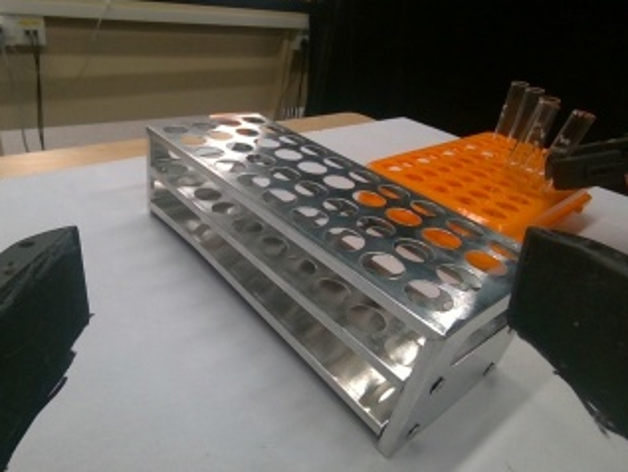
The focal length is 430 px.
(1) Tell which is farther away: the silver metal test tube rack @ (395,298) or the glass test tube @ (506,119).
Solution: The glass test tube
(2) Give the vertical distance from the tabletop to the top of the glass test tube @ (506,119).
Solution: 115 mm
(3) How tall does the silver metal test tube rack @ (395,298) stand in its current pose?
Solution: 75 mm
